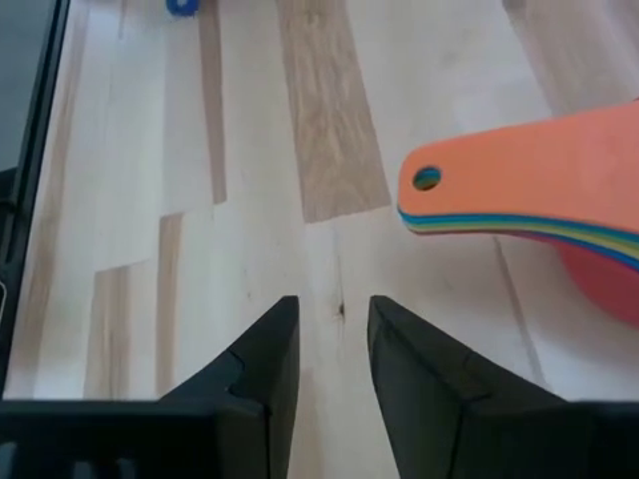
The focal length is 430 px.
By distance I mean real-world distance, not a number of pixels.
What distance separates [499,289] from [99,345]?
8.17 inches

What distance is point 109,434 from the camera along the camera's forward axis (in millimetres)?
33

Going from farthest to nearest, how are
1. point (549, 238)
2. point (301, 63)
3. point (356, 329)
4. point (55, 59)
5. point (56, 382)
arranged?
point (55, 59) → point (301, 63) → point (56, 382) → point (356, 329) → point (549, 238)

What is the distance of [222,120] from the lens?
275 mm

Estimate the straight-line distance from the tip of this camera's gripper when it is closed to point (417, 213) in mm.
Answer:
67

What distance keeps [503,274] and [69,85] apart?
33.9 centimetres

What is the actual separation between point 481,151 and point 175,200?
177 mm

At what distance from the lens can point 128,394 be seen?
0.703ft

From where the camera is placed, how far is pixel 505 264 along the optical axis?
200 mm

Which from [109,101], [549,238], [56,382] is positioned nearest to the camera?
[549,238]

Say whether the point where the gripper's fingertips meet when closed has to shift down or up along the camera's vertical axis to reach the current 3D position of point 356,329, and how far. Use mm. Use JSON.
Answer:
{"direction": "down", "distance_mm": 23}

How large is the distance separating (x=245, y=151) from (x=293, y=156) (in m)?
0.03

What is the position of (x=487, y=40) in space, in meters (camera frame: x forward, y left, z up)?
(0.252, -0.096, 0.114)

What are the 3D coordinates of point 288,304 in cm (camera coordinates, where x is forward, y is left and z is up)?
(9.9, 0.7, -1.5)

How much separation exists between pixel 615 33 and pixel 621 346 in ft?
0.54

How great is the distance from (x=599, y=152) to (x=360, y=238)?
0.356 ft

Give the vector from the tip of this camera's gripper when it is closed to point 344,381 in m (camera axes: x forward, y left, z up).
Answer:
(0.085, -0.007, -0.045)

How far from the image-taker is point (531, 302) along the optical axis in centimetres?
19.1

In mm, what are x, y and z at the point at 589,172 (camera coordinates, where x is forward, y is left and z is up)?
(140, -84, 21)

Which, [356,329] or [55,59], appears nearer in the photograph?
[356,329]

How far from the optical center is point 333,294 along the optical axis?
21.2 cm

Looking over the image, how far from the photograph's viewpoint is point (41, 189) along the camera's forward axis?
288 mm

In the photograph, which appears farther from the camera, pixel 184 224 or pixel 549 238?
pixel 184 224

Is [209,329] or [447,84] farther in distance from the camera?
[447,84]

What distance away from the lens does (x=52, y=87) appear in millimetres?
334

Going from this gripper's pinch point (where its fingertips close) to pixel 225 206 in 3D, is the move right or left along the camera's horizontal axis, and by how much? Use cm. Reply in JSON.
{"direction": "left", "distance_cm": 5.8}

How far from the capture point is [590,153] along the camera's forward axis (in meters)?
0.14
